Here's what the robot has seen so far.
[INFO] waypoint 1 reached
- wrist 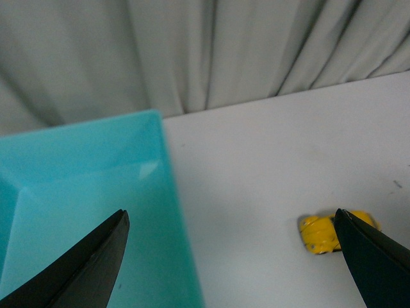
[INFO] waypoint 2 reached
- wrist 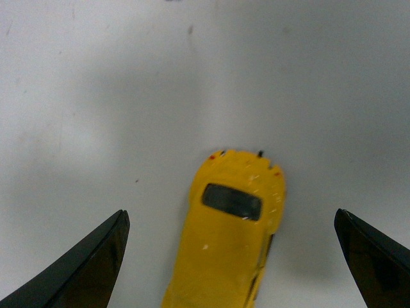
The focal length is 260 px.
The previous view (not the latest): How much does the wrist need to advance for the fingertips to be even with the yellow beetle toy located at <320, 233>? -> 15.7 centimeters
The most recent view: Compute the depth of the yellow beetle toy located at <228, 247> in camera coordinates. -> 10.2 centimeters
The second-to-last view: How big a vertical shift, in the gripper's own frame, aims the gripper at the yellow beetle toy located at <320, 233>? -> 17.8 centimeters down
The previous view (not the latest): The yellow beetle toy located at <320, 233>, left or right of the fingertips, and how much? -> 14.0 centimeters right
